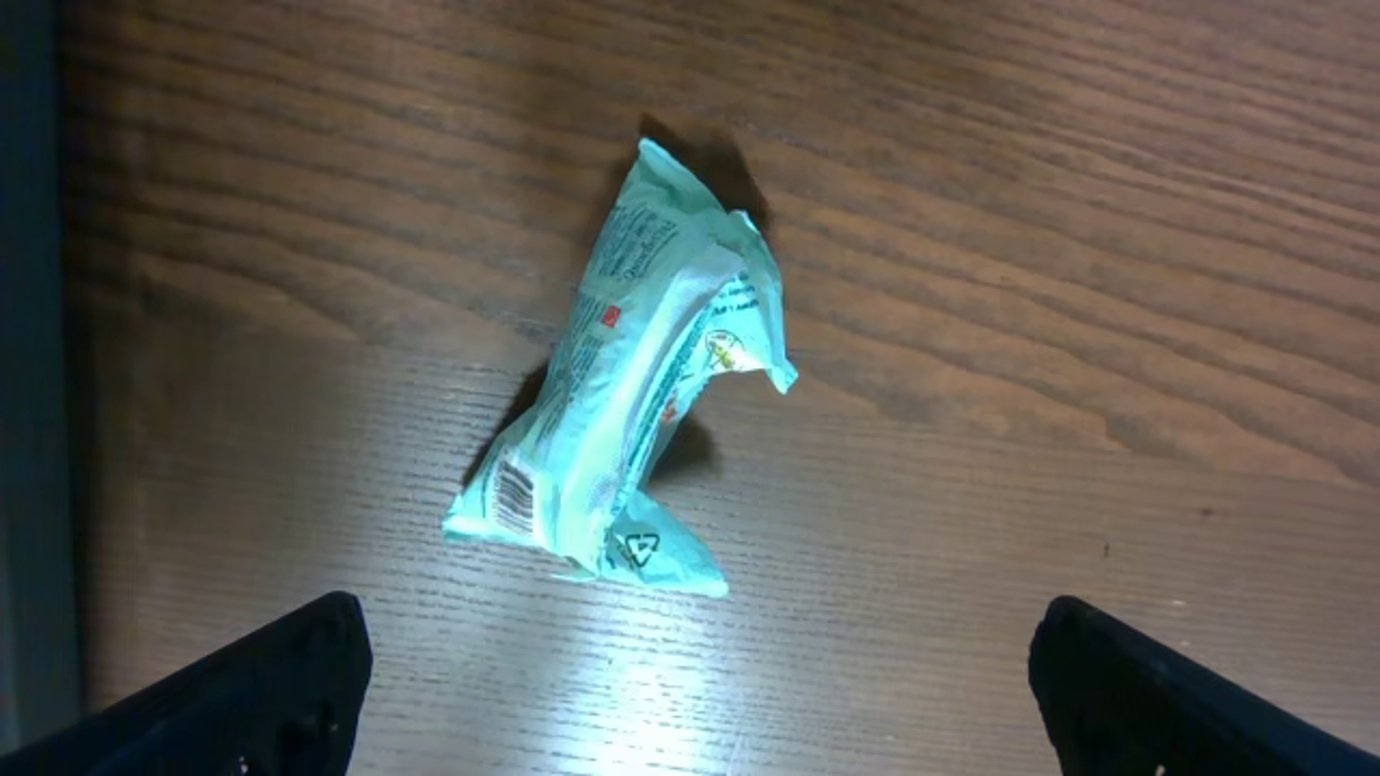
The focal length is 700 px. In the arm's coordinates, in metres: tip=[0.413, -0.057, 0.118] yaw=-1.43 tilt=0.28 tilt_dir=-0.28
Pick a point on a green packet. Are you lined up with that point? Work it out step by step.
Green packet: pixel (678, 322)
Going straight down, the gripper lands at: (654, 460)
Offset right in the picture ≈ 0.006 m
Offset up in the picture ≈ 0.035 m
Picture right, in the arm's axes = (cos(yaw), sin(yaw)) = (cos(-1.43), sin(-1.43)) = (0.140, -0.990)
Picture up, in the arm's axes = (-sin(yaw), cos(yaw)) = (0.990, 0.140)
Move = offset right · picture right + offset up · picture up = 0.006 · (0.140, -0.990) + 0.035 · (0.990, 0.140) = (0.035, -0.001) m
Target = tip + move = (0.413, -0.057) + (0.035, -0.001) = (0.448, -0.058) m
Length of the move = √(0.035² + (-0.001)²) = 0.035 m
Lined up (within 0.02 m)? 0.035 ≥ 0.02, so no
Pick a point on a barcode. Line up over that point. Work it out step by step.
Barcode: pixel (514, 483)
Going straight down, the gripper lands at: (654, 460)
Offset right in the picture ≈ -0.035 m
Offset up in the picture ≈ -0.008 m
Picture right, in the arm's axes = (cos(yaw), sin(yaw)) = (cos(-1.43), sin(-1.43)) = (0.140, -0.990)
Picture up, in the arm's axes = (-sin(yaw), cos(yaw)) = (0.990, 0.140)
Move = offset right · picture right + offset up · picture up = -0.035 · (0.140, -0.990) + (-0.008) · (0.990, 0.140) = (-0.013, 0.034) m
Target = tip + move = (0.413, -0.057) + (-0.013, 0.034) = (0.400, -0.023) m
Length of the move = √((-0.013)² + 0.034²) = 0.036 m
Already lined up (within 0.02 m)? 0.036 ≥ 0.02, so no
